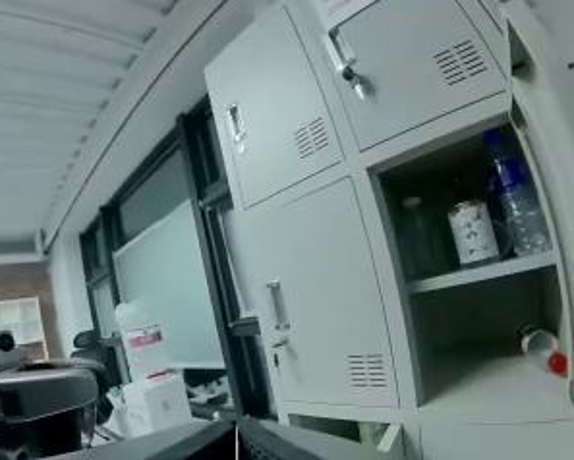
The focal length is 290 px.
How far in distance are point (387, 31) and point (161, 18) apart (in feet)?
5.403

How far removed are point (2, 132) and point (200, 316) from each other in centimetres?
215.2

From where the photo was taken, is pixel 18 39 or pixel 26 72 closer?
pixel 18 39

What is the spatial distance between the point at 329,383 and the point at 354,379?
0.183 ft

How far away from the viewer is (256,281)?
645 millimetres

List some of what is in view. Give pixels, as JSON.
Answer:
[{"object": "open door", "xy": [565, 227]}]

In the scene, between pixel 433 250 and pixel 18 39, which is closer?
pixel 433 250

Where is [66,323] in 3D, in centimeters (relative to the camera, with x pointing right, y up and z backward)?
(-292.1, -118.4, -307.7)

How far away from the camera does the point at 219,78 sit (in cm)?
73.8

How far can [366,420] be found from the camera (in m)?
0.475

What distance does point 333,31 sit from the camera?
0.545m

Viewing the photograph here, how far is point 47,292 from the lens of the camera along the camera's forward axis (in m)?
3.352

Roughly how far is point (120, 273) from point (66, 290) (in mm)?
1171

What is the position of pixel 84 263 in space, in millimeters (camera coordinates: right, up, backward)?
(-2675, -381, -3289)

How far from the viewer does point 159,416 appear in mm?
1283

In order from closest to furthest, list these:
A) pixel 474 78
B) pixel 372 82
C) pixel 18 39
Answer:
pixel 474 78 < pixel 372 82 < pixel 18 39

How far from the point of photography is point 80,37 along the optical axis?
4.432 ft

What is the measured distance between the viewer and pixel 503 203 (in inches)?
19.36
